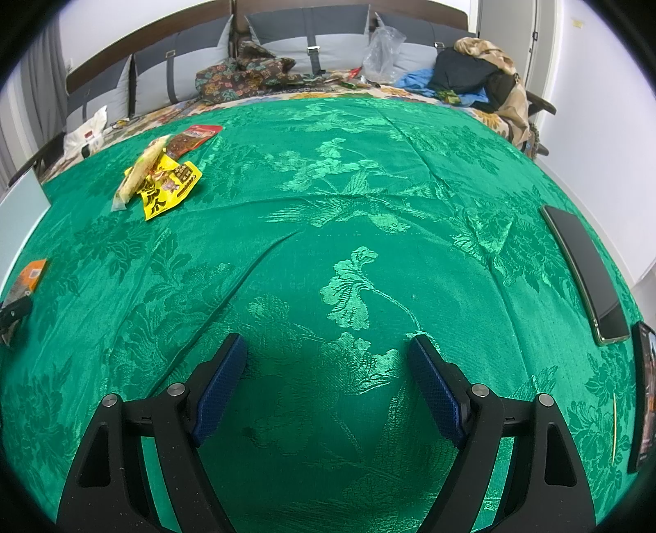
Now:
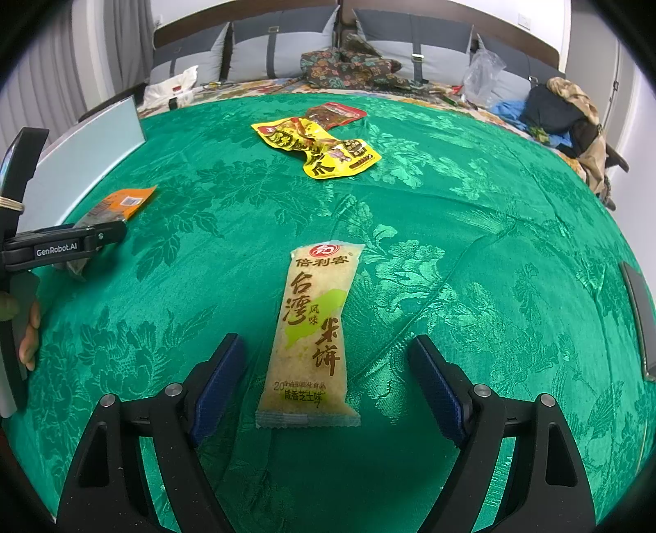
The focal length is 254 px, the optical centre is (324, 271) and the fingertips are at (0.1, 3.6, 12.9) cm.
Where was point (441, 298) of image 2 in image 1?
[218, 320]
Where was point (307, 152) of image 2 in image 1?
[143, 194]
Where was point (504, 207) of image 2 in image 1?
[346, 186]
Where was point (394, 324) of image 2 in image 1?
[169, 355]
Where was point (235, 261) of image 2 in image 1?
[84, 315]
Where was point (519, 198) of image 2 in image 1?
[375, 169]
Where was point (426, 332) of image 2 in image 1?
[196, 359]
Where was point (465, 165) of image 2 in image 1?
[310, 152]
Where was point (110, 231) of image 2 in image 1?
[18, 307]
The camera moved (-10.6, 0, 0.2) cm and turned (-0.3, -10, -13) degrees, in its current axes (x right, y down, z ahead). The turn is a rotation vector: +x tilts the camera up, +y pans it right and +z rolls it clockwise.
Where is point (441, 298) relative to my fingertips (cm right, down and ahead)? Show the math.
In image 1: (218, 320)
Lens distortion: too large to triangulate
Estimated depth ≈ 13.4 cm
Right of the camera ≈ 6.7 cm
Down from the camera ≈ 1.5 cm
From the fingertips = (right, down, depth) - fingertips = (6.7, 1.5, 13.4) - (0.1, 3.6, 12.9) = (6.6, -2.1, 0.5) cm
Would the fingertips close on that exact spot? no
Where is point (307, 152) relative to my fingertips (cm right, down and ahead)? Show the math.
In image 1: (143, 194)
Lens distortion: too large to triangulate
Estimated depth ≈ 22.1 cm
Right of the camera ≈ -1.7 cm
Down from the camera ≈ -11.3 cm
From the fingertips = (right, down, depth) - fingertips = (-1.7, -11.3, 22.1) - (0.1, 3.6, 12.9) = (-1.8, -14.9, 9.2) cm
Would the fingertips close on that exact spot? no
